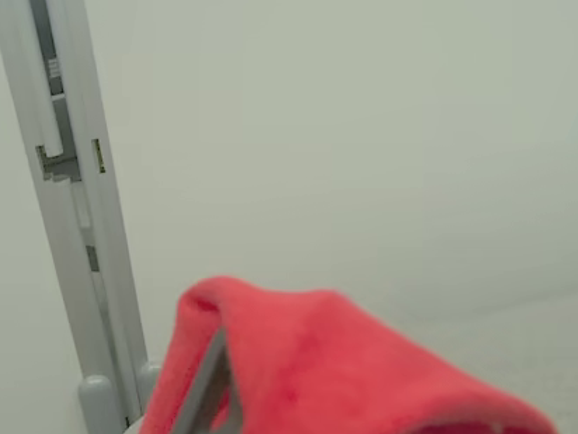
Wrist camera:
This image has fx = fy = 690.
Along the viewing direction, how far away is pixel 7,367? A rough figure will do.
The depth is 29 in.
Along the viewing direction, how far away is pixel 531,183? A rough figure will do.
The depth is 36 in.
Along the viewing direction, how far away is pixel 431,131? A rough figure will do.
The depth is 33 in.
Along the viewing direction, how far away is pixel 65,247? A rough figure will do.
The depth is 29 in.
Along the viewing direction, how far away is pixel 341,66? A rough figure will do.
The depth is 31 in.
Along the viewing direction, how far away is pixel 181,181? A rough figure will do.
The depth is 30 in.
